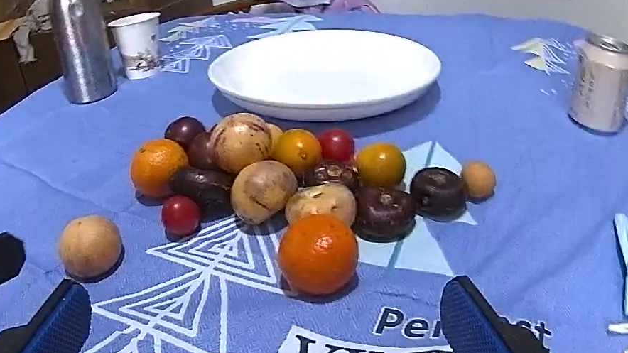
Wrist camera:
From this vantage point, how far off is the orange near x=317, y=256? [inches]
9.0

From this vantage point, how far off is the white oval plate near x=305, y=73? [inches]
20.8

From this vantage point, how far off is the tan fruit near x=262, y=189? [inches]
11.2

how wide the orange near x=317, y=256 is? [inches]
1.8

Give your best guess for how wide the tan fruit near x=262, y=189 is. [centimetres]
4.6

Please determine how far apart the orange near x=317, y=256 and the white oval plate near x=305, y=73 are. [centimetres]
33.8

